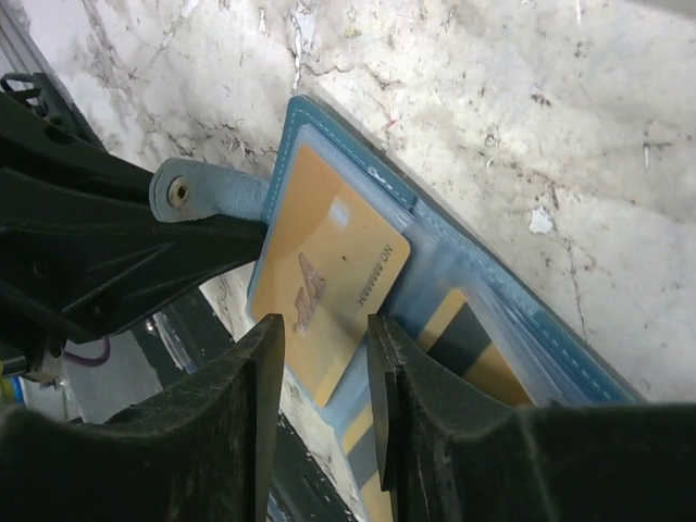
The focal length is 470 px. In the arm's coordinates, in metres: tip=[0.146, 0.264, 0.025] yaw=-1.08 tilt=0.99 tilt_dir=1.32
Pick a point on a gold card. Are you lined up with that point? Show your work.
Gold card: at (334, 252)
Where the gripper would land, going straight down: (351, 314)
Gap right in the picture: about -0.008 m
Gap up in the picture: about 0.019 m
Picture right, in the arm's axes = (cos(yaw), sin(yaw)) = (cos(-1.08), sin(-1.08)) = (0.471, -0.882)
Picture up, in the arm's axes = (-sin(yaw), cos(yaw)) = (0.882, 0.471)
Move = gap right * picture right + gap up * picture up = -0.008 * (0.471, -0.882) + 0.019 * (0.882, 0.471) = (0.013, 0.016) m
Goal = tip + move = (0.146, 0.264) + (0.013, 0.016) = (0.159, 0.280) m
Length of the move = sqrt(0.013^2 + 0.016^2) = 0.021 m
Lined up (within 0.02 m)? 0.021 >= 0.02, so no
